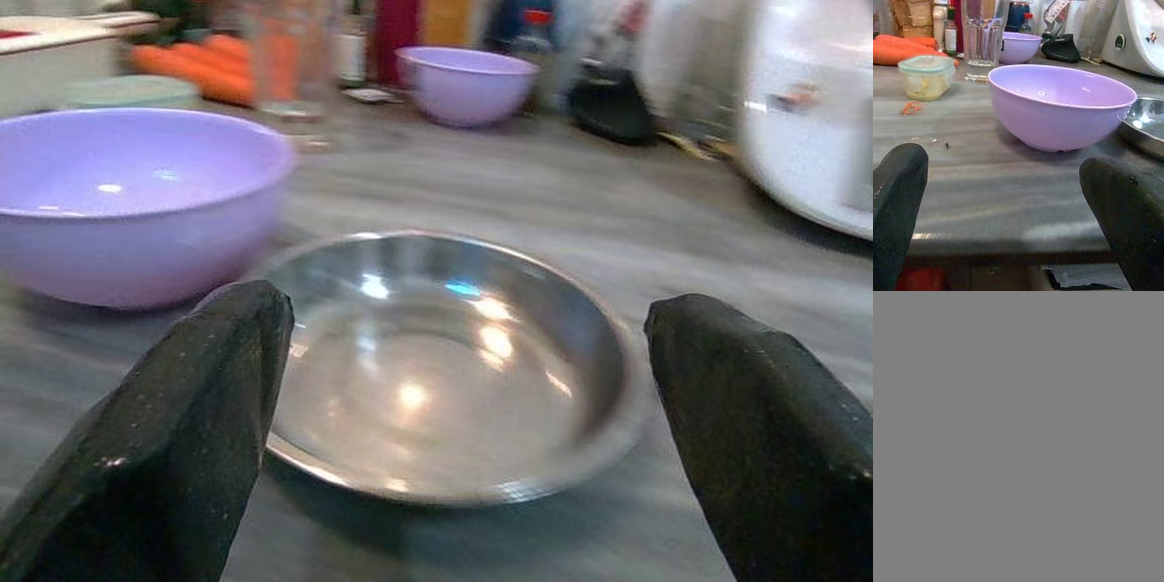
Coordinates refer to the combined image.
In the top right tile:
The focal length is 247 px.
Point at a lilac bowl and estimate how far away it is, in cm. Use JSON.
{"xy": [1059, 107], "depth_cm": 18.7}
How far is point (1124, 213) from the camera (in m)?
0.076
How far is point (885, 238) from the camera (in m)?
0.064
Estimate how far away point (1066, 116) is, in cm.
19.2
